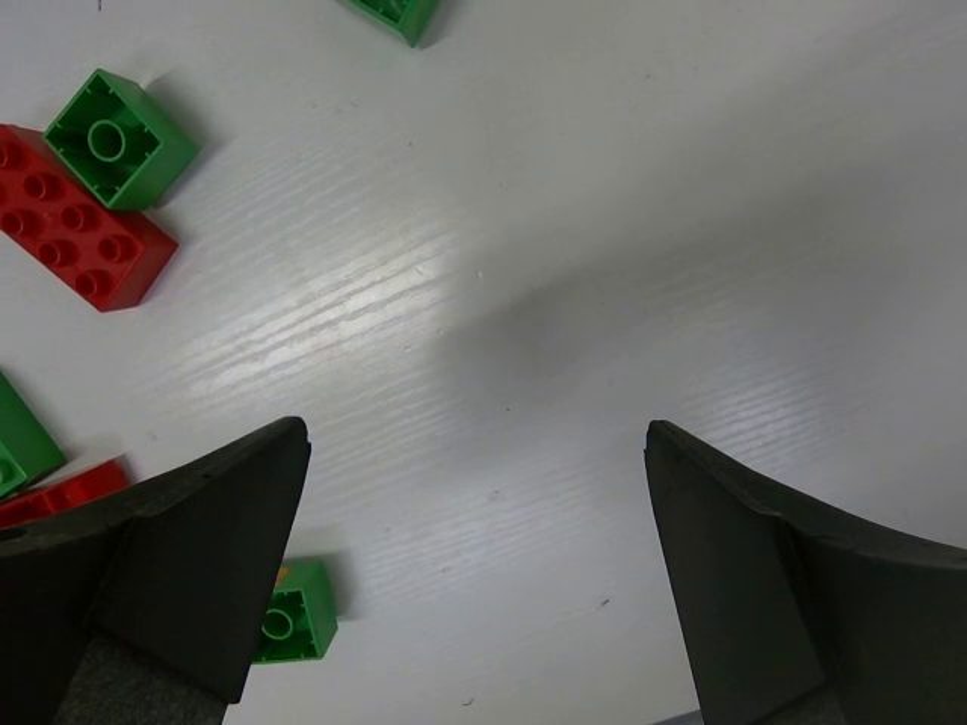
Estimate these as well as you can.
If y grows downward from the top of the photo, does the red long lego at column 109, row 256 have a smaller y than the dark green lego at column 32, row 453?
yes

Which way, left or right, is the correct direction to pan the camera to centre the red long lego at column 109, row 256?
left

Which side edge of the frame is the red long lego at column 109, row 256 closest to: left or right?
left

